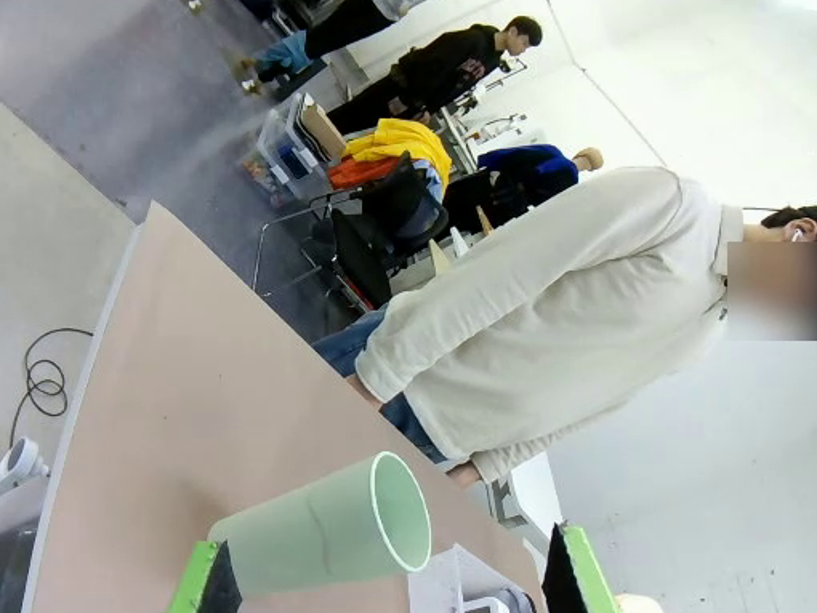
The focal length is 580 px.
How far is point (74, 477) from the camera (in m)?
0.35
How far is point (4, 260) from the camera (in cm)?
130.4
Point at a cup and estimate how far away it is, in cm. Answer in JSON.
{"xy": [322, 530], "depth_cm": 38.3}
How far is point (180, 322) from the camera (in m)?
0.51
